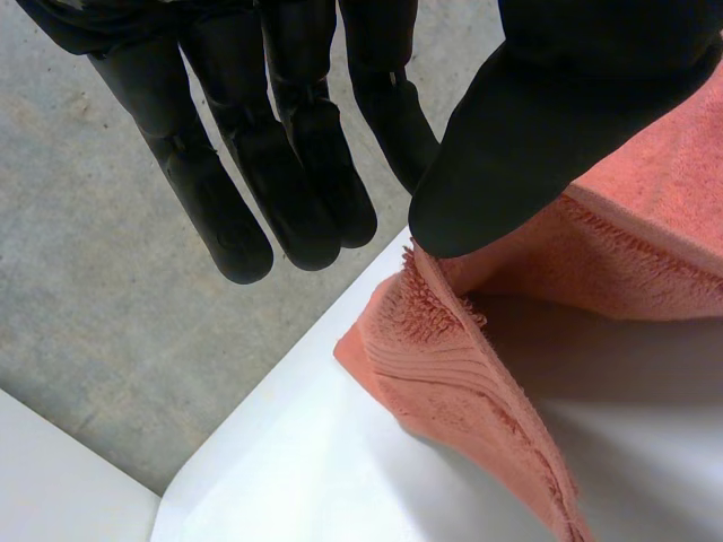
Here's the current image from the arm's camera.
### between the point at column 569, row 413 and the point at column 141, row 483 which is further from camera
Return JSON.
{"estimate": "point at column 141, row 483"}

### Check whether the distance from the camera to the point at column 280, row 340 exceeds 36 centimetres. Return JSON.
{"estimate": true}

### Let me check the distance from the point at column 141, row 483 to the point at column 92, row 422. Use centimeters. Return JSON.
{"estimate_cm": 10.7}

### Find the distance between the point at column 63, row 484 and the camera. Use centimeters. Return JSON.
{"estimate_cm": 49.2}

